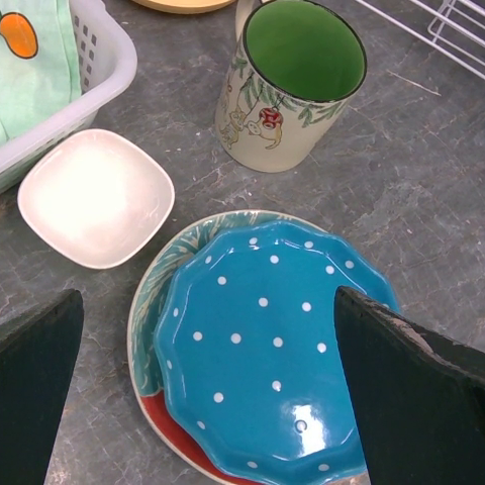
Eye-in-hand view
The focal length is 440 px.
- Scanning the gripper right-to-left across the camera view, does it line up with the beige mug at (295, 75) before or after crossing where it is now?
- Before
- Suppose a camera move to centre the small square white bowl at (96, 192) is too large. Which side of centre will the small square white bowl at (96, 192) end up on, right or left?
- Right
